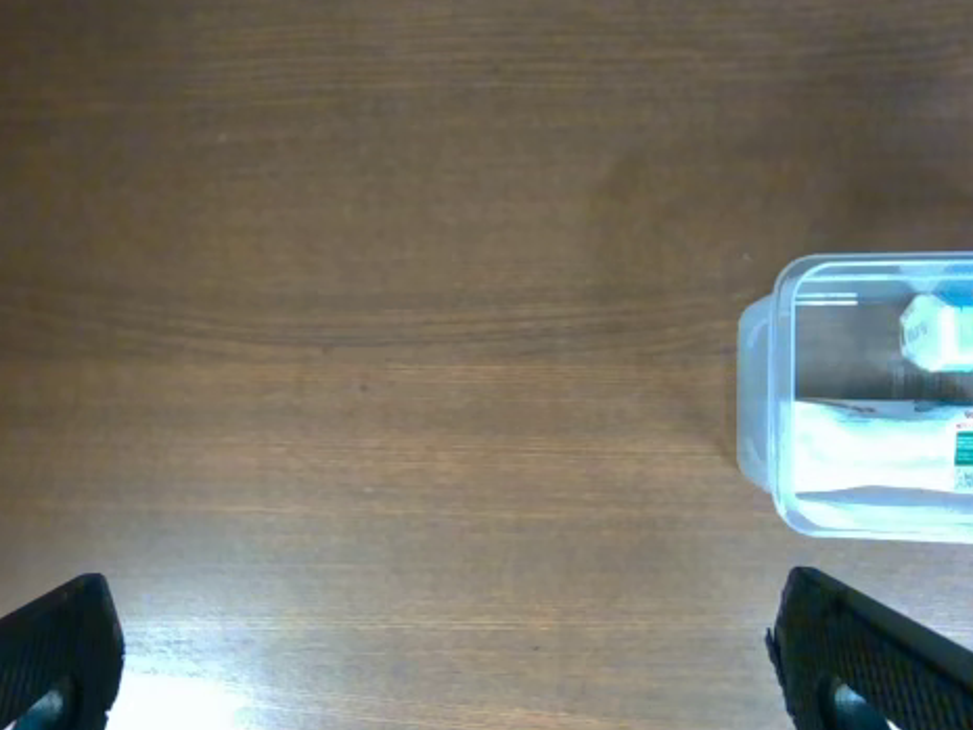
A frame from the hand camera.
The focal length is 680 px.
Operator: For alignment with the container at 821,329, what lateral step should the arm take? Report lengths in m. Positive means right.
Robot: 0.223
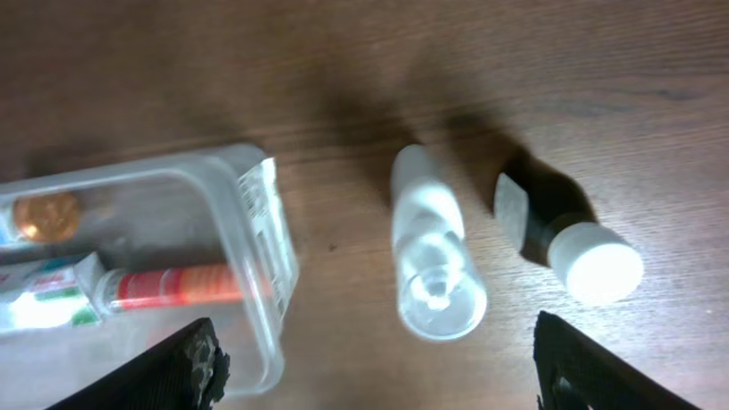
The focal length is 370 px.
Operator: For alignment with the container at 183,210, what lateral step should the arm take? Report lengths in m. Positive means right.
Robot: -0.133
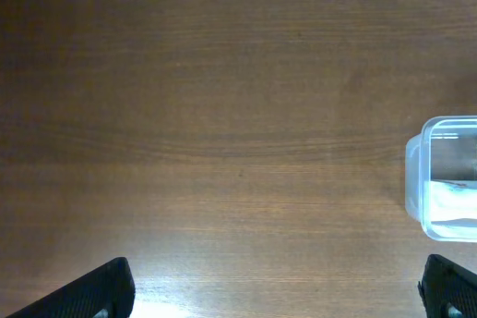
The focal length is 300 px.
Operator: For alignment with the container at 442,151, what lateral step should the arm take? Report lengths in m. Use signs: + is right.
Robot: 0.223
